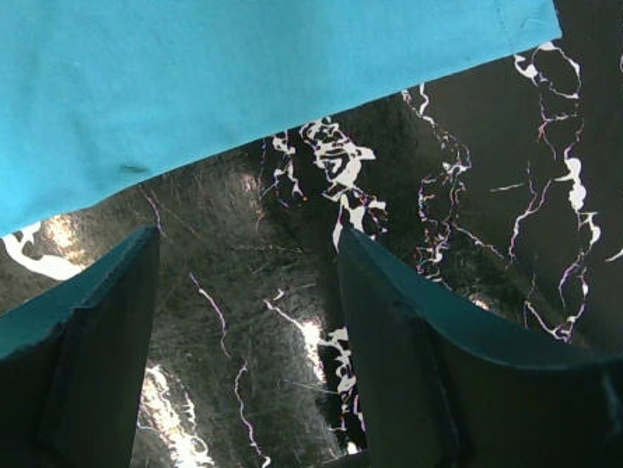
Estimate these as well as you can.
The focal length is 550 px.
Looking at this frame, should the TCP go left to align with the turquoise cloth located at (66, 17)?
yes

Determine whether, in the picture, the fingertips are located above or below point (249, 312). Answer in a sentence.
The fingertips appear above point (249, 312) in the picture.

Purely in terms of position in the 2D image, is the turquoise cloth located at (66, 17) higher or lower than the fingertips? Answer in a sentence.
In the 2D image, the turquoise cloth located at (66, 17) appears higher than the fingertips.

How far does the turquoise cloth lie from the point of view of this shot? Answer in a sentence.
The range from the camera to the turquoise cloth is 20.0 cm.

